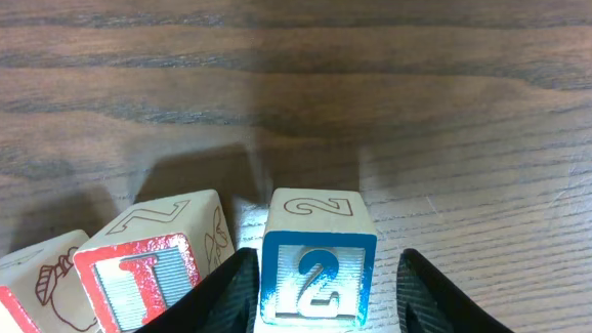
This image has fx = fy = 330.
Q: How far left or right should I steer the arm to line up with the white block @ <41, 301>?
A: Looks like 7.6 cm left.
